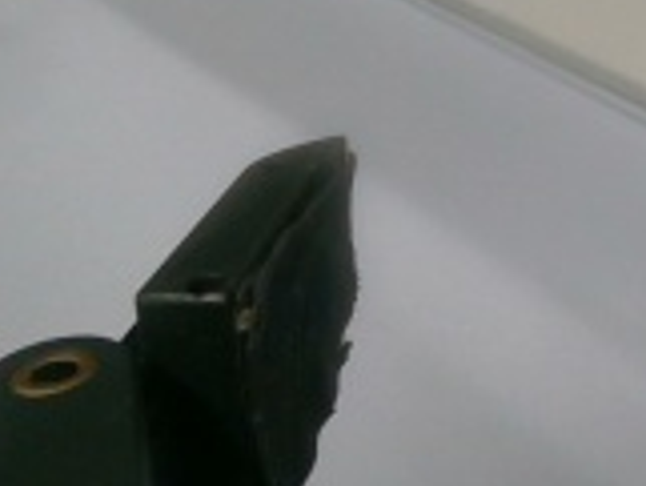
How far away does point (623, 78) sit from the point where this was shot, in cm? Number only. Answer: 29.1
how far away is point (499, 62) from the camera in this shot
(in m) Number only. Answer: 0.325
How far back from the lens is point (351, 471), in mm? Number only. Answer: 231
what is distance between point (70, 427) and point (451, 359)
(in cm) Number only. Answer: 18.7
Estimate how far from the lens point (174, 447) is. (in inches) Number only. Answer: 3.0
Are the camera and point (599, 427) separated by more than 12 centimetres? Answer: Yes.
